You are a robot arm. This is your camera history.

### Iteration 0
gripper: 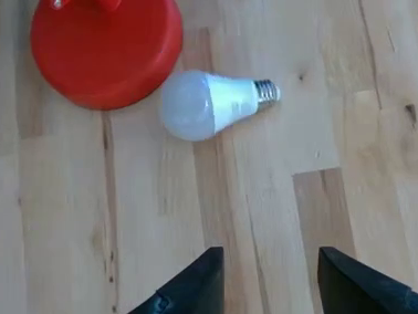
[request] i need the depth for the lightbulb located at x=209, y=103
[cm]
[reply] approximately 28.6 cm

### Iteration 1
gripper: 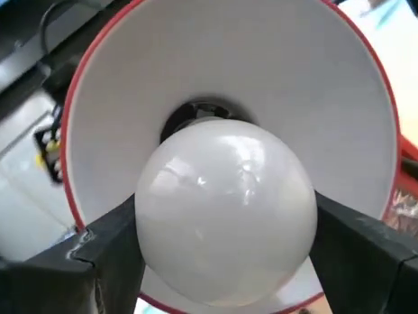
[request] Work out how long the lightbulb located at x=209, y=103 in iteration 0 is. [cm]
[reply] approximately 9.2 cm
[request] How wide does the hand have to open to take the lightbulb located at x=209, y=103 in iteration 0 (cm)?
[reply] approximately 4.5 cm
